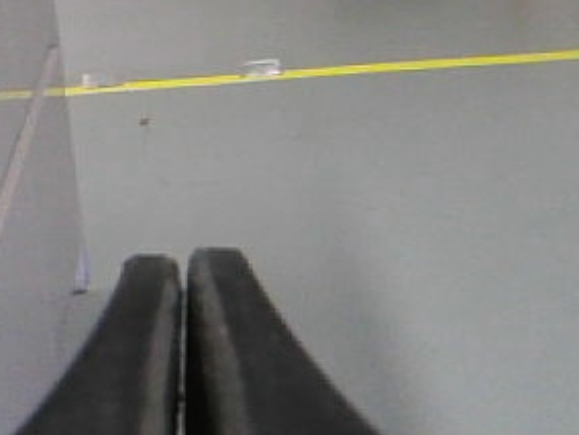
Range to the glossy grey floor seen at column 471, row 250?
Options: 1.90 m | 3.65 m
1.90 m
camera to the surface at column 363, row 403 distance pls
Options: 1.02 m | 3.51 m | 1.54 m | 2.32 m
1.54 m
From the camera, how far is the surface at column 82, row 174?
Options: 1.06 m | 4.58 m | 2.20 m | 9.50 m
2.20 m
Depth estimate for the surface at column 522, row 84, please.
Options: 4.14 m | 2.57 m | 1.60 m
2.57 m
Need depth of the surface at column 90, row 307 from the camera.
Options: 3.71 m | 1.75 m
1.75 m
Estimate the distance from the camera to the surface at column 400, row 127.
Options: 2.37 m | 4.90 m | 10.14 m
2.37 m
